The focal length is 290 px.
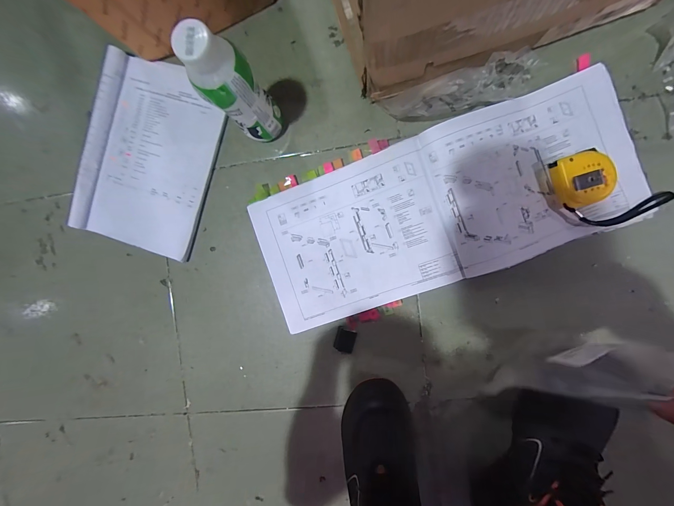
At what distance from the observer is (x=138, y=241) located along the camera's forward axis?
493 mm

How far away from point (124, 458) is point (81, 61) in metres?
0.674

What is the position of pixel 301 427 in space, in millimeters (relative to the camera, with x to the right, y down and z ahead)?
(-56, 280, 469)

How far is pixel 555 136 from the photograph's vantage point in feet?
1.324

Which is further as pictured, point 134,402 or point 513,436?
point 134,402

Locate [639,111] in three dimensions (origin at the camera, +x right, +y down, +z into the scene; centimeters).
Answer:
(40.1, -18.7, 38.9)

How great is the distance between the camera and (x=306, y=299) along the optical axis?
44.6cm

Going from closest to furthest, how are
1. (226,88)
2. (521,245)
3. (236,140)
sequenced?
(226,88) < (521,245) < (236,140)

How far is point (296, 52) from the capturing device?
44.7cm

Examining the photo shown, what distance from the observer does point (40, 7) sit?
46.6 cm

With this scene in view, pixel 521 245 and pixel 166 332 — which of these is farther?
pixel 166 332

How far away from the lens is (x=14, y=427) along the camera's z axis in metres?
0.490

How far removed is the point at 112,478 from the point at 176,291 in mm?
340

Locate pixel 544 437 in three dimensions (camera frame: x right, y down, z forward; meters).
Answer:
(0.259, 0.231, 0.366)

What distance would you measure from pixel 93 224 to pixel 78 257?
0.252 feet

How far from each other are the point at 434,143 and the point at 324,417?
0.448 m

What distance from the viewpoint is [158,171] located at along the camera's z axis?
48.4 centimetres

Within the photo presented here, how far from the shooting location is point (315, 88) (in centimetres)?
44.6

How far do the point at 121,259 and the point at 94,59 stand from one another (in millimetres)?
330

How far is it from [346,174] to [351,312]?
0.679 ft

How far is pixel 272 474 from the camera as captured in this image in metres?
0.481

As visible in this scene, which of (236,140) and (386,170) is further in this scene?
(236,140)

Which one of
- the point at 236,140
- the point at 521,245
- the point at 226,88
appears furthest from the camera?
the point at 236,140
